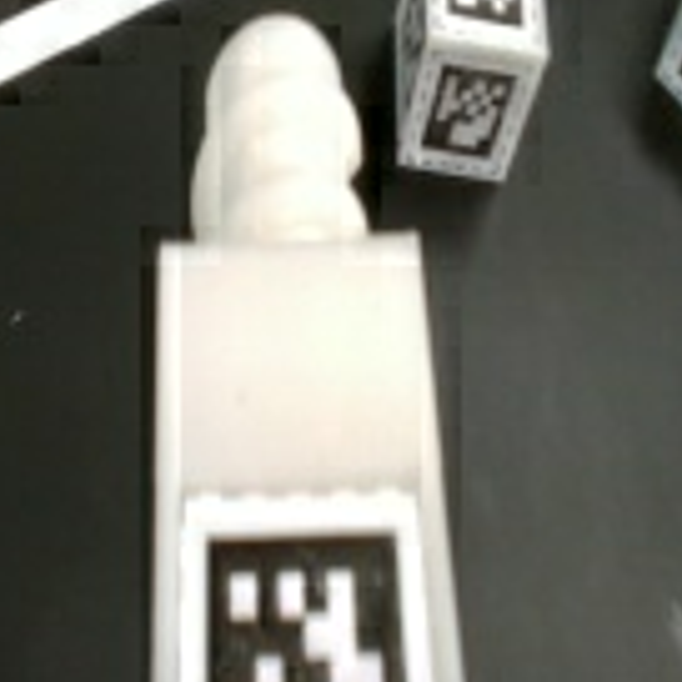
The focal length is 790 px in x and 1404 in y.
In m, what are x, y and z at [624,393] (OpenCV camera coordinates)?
(0.075, 0.008, 0.218)

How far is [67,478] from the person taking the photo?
0.183m

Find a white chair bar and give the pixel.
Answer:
[303,453]

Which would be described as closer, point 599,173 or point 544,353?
point 544,353

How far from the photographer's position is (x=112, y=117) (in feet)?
0.701

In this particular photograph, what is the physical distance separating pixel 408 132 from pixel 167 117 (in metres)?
0.066

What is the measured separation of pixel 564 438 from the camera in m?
0.211

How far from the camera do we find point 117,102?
21.5cm

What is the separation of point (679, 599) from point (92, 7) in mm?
179

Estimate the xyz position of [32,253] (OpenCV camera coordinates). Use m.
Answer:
(-0.079, -0.013, 0.198)

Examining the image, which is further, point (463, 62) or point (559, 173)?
point (559, 173)

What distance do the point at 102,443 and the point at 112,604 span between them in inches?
0.91

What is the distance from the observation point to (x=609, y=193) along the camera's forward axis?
9.33 inches

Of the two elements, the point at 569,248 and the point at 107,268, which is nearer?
the point at 107,268

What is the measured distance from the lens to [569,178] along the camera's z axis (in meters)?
0.236

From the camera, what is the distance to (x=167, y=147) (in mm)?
214

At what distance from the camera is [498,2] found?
0.687 ft

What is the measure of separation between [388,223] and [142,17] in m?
0.078
